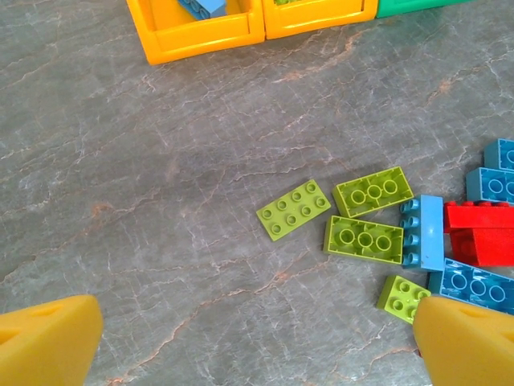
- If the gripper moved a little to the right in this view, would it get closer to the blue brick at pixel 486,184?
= yes
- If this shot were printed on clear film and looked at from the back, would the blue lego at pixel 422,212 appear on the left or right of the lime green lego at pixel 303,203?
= left
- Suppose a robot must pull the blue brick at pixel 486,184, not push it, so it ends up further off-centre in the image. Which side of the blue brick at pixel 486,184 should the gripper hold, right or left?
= right
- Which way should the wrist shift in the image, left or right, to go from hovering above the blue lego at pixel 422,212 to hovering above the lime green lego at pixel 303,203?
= left
